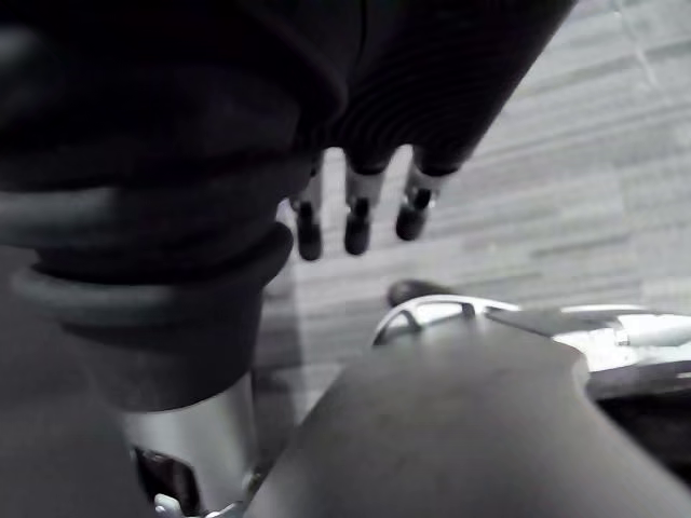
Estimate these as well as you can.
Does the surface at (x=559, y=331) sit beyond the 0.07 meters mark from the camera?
yes
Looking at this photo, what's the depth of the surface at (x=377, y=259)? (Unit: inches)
22.2 inches
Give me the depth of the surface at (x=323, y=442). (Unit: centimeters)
8.2 centimeters
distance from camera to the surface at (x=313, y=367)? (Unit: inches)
22.7 inches
